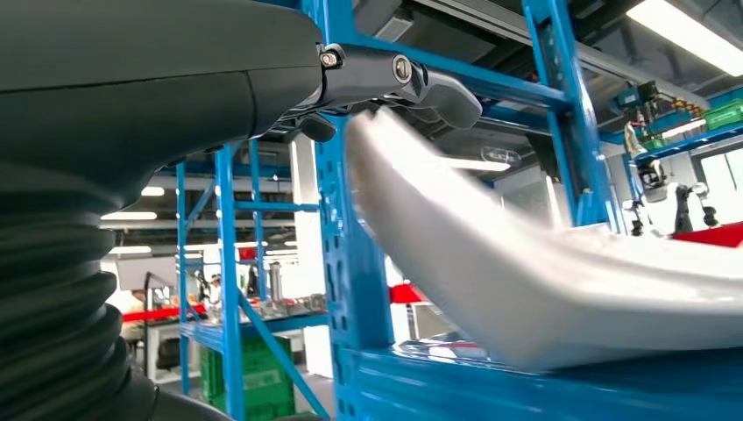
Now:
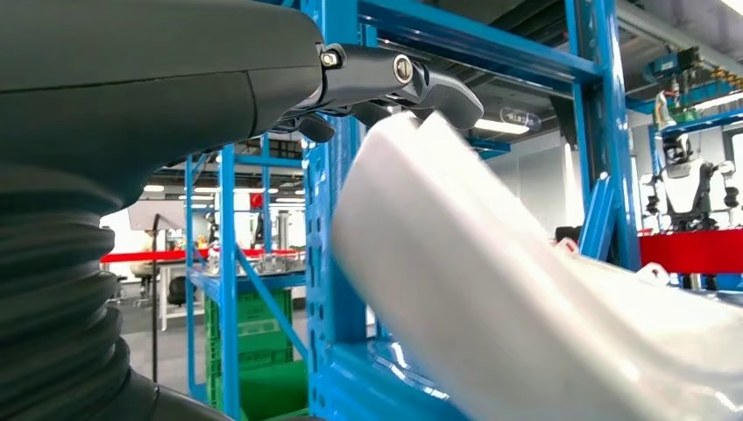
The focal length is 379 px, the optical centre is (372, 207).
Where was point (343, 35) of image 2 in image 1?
hidden
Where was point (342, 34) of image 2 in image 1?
hidden
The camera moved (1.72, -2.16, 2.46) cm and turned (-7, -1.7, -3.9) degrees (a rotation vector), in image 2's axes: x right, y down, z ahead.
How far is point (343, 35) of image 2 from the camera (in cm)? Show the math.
Same point in image 1: hidden, so can't triangulate
Depth ≈ 25.6 cm
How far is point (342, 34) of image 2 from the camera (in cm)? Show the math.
Same point in image 1: hidden, so can't triangulate
Depth ≈ 25.5 cm
